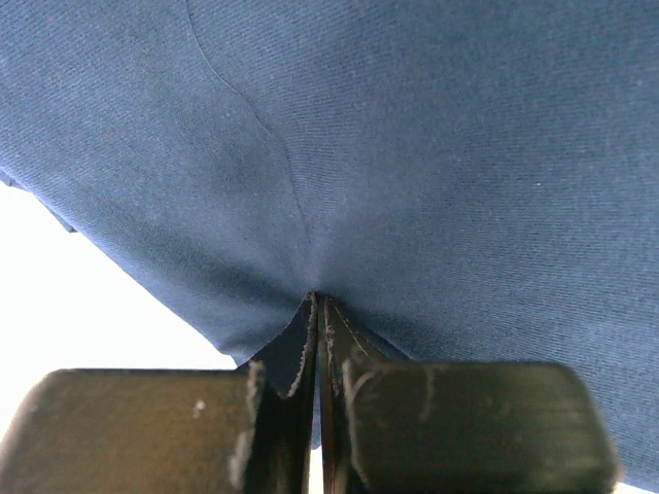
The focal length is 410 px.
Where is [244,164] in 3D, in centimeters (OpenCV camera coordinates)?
(-2.6, -2.6, 12.4)

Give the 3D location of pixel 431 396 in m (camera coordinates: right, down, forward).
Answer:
(0.008, 0.012, 0.032)

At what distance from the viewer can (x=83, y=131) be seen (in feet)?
0.41

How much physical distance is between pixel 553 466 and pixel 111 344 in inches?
10.87

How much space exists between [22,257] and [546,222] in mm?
248

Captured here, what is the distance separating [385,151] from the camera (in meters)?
0.10

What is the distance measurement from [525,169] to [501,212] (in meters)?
0.01

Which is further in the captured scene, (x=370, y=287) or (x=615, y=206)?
(x=370, y=287)

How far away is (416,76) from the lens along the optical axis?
8.9 centimetres

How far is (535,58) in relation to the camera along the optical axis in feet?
0.26

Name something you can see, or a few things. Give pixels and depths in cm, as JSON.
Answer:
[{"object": "blue shirt", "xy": [412, 154], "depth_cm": 10.1}]

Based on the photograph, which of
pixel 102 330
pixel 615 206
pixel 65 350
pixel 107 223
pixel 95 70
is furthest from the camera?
pixel 65 350

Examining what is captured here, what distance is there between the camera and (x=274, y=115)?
0.11 metres

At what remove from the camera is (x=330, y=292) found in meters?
0.14

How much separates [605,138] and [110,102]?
5.07 inches

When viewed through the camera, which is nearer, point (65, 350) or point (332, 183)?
point (332, 183)

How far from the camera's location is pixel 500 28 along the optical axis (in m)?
0.08

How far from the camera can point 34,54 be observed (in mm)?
110
